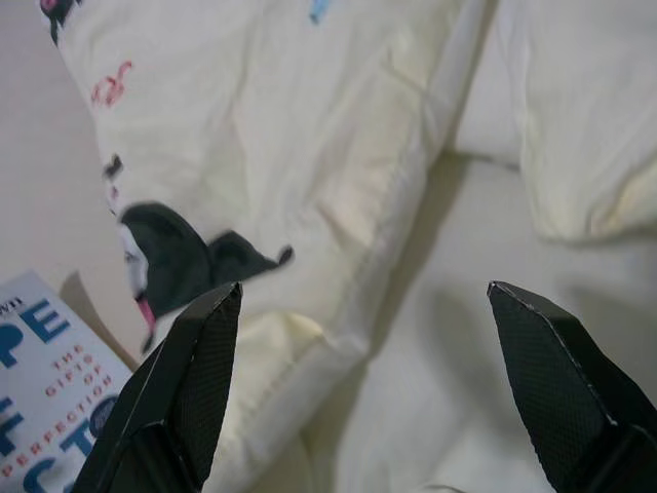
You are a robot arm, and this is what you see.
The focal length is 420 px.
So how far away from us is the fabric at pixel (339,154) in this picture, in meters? The fabric at pixel (339,154) sits about 0.201 m away.
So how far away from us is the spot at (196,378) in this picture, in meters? The spot at (196,378) sits about 0.077 m away.
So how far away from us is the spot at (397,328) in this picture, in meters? The spot at (397,328) sits about 0.200 m away.
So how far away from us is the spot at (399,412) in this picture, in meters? The spot at (399,412) sits about 0.194 m away.
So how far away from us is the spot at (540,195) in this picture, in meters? The spot at (540,195) sits about 0.154 m away.
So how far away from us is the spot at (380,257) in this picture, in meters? The spot at (380,257) sits about 0.184 m away.
